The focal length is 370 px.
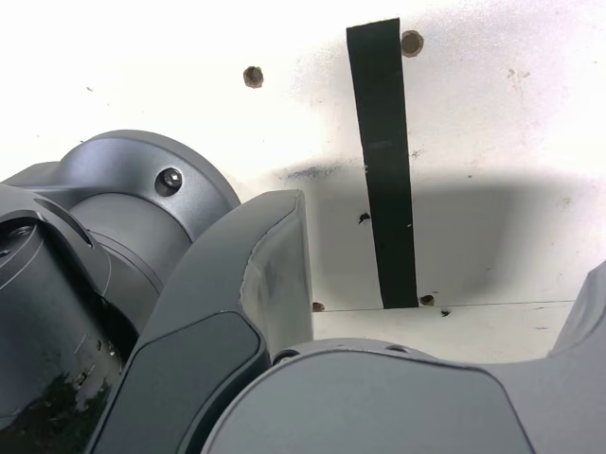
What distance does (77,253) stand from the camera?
0.373 ft

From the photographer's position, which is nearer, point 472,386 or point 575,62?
point 472,386

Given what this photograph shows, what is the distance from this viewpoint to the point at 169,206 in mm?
171

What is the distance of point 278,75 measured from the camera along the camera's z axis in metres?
0.154

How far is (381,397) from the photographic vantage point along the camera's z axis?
5.4 cm

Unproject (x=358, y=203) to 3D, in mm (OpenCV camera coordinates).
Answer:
(29, -12, 182)

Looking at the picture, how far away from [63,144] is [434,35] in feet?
0.587

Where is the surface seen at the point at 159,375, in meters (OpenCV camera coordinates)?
(-0.025, 0.026, 0.065)

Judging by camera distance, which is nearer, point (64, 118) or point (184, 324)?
point (184, 324)

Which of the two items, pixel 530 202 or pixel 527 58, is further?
pixel 530 202

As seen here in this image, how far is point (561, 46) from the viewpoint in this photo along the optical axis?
135 mm

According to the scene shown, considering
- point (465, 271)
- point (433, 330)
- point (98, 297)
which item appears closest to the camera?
point (98, 297)

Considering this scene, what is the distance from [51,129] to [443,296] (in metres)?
0.223

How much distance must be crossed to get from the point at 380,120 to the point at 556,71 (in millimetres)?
67

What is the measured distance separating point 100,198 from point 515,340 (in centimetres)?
23.8

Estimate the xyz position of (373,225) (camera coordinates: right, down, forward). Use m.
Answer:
(0.037, -0.001, 0.188)

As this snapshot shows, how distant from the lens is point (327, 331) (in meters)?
0.236

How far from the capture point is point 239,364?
0.065m

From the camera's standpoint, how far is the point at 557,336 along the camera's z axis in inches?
8.34

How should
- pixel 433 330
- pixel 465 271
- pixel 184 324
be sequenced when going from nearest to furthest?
pixel 184 324, pixel 465 271, pixel 433 330

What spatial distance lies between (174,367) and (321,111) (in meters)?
0.124

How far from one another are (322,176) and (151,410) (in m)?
0.133

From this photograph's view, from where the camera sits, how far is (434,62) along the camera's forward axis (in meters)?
0.143
